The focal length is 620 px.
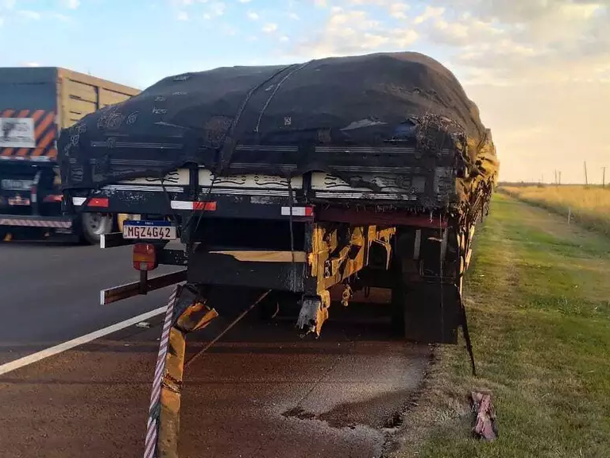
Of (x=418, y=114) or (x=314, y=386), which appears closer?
(x=418, y=114)

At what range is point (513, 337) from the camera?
268 inches

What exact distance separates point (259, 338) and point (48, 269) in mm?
5405

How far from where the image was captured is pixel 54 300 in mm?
8125

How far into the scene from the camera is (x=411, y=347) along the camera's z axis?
654 cm

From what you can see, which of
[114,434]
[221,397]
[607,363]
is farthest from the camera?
[607,363]

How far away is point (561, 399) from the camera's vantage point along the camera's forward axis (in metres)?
4.96

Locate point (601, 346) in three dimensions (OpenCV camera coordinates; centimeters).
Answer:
(319, 126, 662)

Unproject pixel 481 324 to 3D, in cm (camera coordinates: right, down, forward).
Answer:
(212, 114, 741)

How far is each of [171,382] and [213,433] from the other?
503 mm

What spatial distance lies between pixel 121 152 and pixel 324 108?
5.27 ft

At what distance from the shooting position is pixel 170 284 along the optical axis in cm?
572

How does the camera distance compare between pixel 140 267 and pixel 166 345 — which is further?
pixel 140 267

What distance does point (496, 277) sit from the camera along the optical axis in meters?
11.0

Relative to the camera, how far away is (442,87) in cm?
522

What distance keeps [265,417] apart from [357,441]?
29.9 inches

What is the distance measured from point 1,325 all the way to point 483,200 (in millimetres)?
5664

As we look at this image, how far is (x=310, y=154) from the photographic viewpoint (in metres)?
4.46

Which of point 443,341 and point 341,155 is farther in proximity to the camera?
point 443,341

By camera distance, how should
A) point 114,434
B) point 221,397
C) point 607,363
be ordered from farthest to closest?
point 607,363, point 221,397, point 114,434

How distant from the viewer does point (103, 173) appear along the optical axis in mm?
4917

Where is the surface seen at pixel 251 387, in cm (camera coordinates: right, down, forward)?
(-45, 133, 525)

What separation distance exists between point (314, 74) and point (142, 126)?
1480mm
